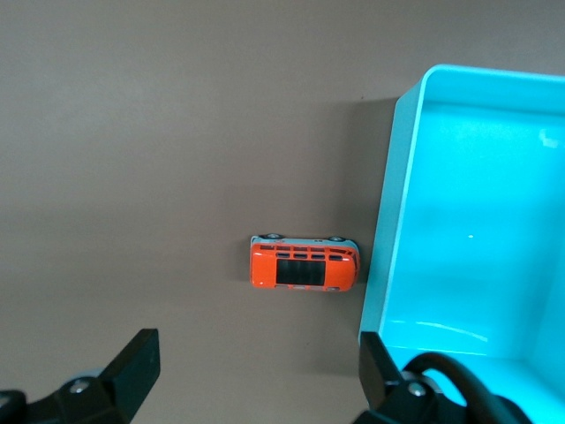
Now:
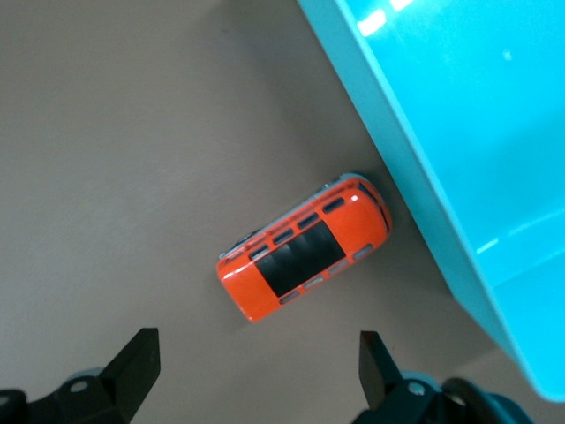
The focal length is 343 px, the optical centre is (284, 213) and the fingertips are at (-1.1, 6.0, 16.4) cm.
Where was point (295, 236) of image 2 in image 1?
[306, 260]
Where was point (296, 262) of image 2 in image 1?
[297, 272]
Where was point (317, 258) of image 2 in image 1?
[309, 277]
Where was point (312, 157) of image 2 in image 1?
[339, 217]
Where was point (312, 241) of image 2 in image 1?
[313, 268]
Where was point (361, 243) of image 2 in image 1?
[335, 284]
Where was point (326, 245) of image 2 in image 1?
[318, 274]
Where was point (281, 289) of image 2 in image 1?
[280, 280]
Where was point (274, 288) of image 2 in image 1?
[277, 277]
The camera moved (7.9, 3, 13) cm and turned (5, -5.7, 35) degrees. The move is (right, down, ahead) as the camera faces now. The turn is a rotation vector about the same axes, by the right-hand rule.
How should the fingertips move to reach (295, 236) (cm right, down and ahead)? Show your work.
Same point in image 1: (306, 260)
Lens distortion: small
Without the rotation = (306, 260) rotated by (-5, 5.7, -35) degrees = (372, 258)
Shift in x = 372 - 295 = 77 px
Pixels from centre = 372 - 284 = 88 px
Depth = (focal length * move right - pixels from centre * move ahead) / shift = (343 * 7.9 - 88 * 13) / 77 = (2709.7 - 1144) / 77 = 1565.7 / 77 = 20.3 cm
Right of the camera = (x - centre x) * depth / focal length = (295 - 284) * 20.3 / 343 = 0.7 cm
Down from the camera = (y - centre y) * depth / focal length = (236 - 213) * 20.3 / 343 = 1.4 cm
Offset = (right, down, depth) - fingertips = (0.7, 1.4, 20.3) - (-1.1, 6.0, 16.4) = (1.8, -4.6, 3.9) cm
Would the fingertips close on that exact spot? no
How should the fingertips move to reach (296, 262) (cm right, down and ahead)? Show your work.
Same point in image 1: (297, 272)
Lens distortion: small
Without the rotation = (297, 272) rotated by (-5, 5.7, -35) degrees = (372, 273)
Shift in x = 372 - 296 = 76 px
Pixels from centre = 372 - 284 = 88 px
Depth = (focal length * move right - pixels from centre * move ahead) / shift = (343 * 7.9 - 88 * 13) / 76 = (2709.7 - 1144) / 76 = 1565.7 / 76 = 20.6 cm
Right of the camera = (x - centre x) * depth / focal length = (296 - 284) * 20.6 / 343 = 0.7 cm
Down from the camera = (y - centre y) * depth / focal length = (262 - 213) * 20.6 / 343 = 2.9 cm
Offset = (right, down, depth) - fingertips = (0.7, 2.9, 20.6) - (-1.1, 6.0, 16.4) = (1.8, -3.1, 4.2) cm
Would the fingertips close on that exact spot? no
